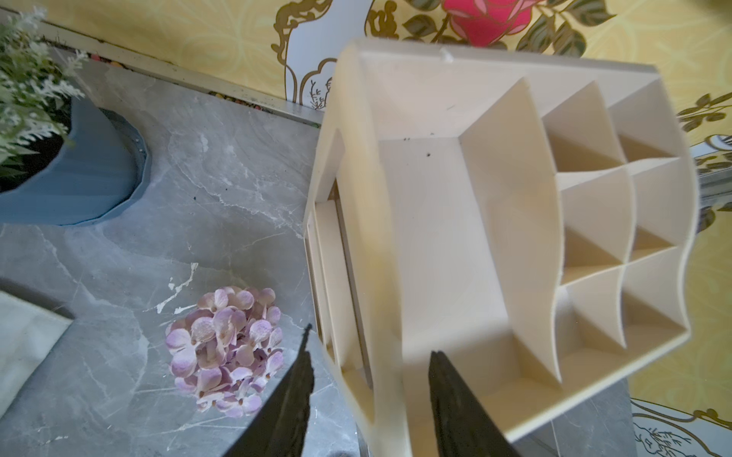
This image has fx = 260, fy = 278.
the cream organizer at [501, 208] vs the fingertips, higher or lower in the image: higher
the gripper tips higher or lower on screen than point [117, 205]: lower
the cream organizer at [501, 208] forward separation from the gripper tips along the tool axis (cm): 6.9
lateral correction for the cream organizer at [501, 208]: right
